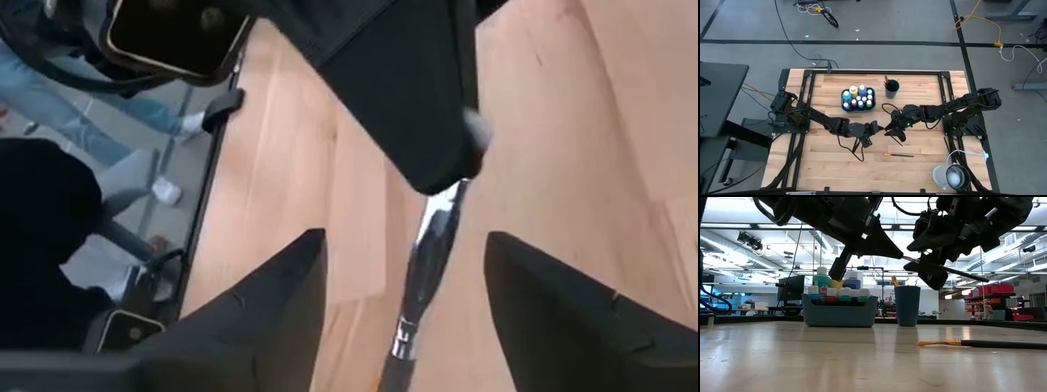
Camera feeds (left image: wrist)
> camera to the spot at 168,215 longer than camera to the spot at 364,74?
yes
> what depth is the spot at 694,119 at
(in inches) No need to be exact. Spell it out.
eight inches
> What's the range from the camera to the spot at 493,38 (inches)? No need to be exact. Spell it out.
twelve inches
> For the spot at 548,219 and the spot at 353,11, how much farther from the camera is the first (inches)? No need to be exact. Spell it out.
five inches
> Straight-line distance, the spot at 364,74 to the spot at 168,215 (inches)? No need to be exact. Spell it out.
ninety-one inches
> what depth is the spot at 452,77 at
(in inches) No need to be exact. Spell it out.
four inches
